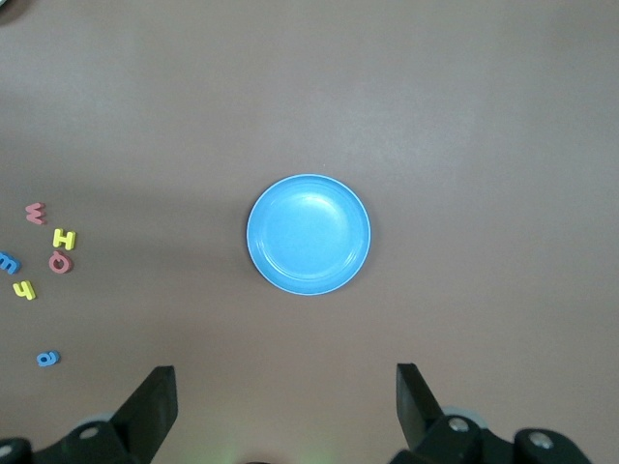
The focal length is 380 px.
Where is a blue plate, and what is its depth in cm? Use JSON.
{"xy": [308, 224], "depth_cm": 61.5}
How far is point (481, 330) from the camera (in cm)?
65.4
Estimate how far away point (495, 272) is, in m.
0.64
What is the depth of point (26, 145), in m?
0.59
